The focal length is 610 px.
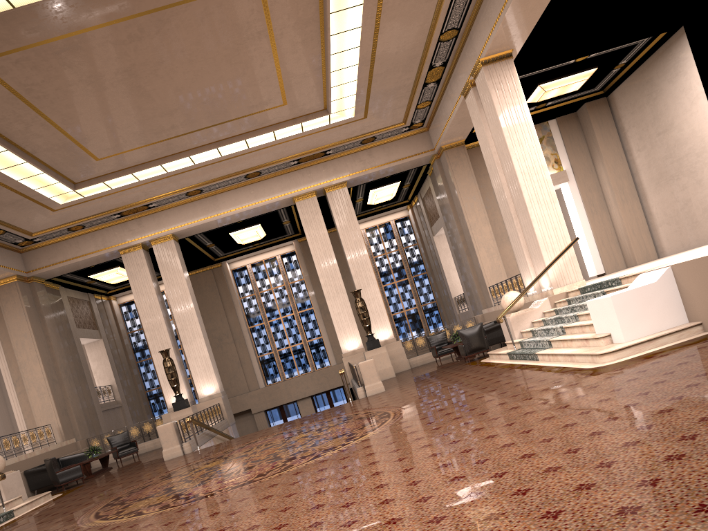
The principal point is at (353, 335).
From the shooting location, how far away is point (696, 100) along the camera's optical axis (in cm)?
1544

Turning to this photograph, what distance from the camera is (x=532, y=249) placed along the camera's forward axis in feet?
44.8

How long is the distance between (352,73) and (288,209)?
7.69 m

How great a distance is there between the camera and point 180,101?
1330 cm

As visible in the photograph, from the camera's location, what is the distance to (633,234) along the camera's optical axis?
62.8 feet

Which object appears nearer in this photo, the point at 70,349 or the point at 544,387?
the point at 544,387

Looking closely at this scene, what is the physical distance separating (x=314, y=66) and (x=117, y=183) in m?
6.47

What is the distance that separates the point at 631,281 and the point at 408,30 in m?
7.16

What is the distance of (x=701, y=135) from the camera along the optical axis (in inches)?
617

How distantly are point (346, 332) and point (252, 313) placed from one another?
8.44 meters

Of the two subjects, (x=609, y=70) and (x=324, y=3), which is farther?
(x=609, y=70)

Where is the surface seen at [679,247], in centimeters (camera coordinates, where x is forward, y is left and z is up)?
(1800, -963, 261)

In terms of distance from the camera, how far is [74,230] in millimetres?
18870

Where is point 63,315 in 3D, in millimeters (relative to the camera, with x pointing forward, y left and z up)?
(21039, 10018, 684)

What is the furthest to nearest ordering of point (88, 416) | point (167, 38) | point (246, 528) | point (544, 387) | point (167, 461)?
point (88, 416) → point (167, 461) → point (167, 38) → point (544, 387) → point (246, 528)

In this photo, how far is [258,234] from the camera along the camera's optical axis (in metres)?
23.0

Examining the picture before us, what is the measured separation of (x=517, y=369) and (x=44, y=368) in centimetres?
1466

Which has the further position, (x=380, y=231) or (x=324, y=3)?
(x=380, y=231)

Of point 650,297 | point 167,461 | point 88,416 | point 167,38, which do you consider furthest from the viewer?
point 88,416

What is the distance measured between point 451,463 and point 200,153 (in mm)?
13392

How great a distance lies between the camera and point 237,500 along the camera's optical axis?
6.56 meters

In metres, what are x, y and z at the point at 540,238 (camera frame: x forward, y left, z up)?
(13.21, -4.04, 2.11)

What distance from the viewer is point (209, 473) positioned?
372 inches
